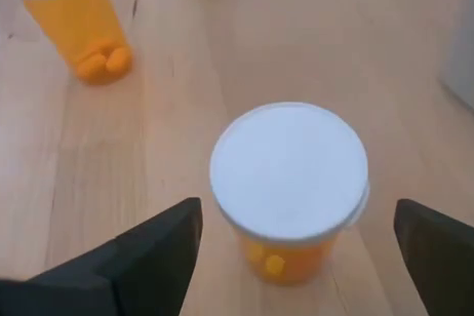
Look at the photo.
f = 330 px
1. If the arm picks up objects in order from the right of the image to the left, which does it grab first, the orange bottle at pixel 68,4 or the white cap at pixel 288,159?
the white cap
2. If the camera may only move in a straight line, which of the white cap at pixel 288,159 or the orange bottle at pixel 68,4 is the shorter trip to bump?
the white cap
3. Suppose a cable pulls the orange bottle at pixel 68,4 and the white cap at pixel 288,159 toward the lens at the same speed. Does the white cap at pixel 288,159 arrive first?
yes
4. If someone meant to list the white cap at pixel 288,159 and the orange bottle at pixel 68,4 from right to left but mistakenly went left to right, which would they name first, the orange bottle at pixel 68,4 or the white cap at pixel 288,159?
the orange bottle
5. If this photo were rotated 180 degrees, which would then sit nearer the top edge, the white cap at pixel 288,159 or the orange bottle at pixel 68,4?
the white cap
